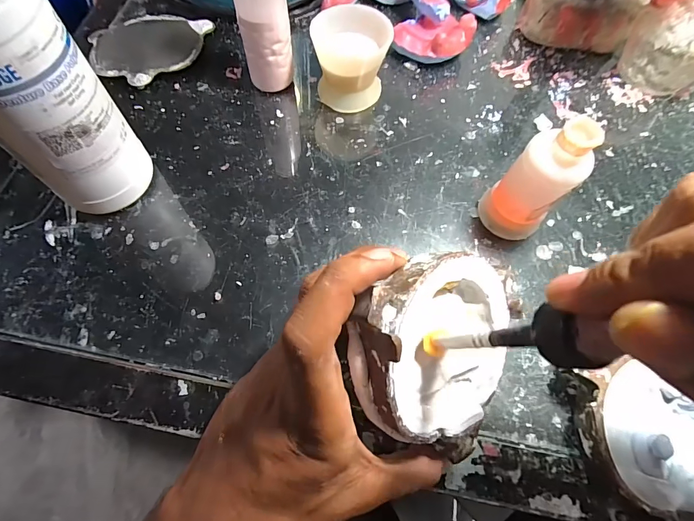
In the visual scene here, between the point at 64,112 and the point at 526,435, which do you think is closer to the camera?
the point at 64,112

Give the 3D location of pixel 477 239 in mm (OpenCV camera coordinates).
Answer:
(94, -15, 272)

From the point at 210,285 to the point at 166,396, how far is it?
2.87 inches

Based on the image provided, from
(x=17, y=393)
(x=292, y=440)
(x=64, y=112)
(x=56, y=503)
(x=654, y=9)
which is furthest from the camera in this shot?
(x=56, y=503)

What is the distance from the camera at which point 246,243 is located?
26.1cm

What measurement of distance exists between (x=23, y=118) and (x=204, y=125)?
13.7cm

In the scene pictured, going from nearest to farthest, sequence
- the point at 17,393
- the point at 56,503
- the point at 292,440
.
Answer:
the point at 292,440
the point at 17,393
the point at 56,503

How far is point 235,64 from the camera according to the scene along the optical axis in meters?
0.332

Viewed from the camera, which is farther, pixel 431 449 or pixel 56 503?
pixel 56 503

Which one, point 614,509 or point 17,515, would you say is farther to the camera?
point 17,515

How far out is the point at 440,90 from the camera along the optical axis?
1.090 feet

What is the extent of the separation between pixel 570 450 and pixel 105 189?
0.334 m

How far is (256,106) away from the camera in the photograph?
1.030 ft

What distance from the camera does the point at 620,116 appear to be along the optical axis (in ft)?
1.075

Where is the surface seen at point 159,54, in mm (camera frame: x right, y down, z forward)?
(-163, -179, 317)

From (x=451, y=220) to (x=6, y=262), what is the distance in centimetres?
31.4

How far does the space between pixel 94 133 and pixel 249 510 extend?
215 mm

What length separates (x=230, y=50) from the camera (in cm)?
34.0

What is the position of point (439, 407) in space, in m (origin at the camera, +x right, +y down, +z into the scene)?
(0.045, 0.072, 0.184)

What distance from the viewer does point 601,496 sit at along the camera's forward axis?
21.1 cm

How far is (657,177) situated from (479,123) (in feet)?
0.468

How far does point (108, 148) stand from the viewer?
0.729 feet

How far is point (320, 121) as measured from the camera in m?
0.311
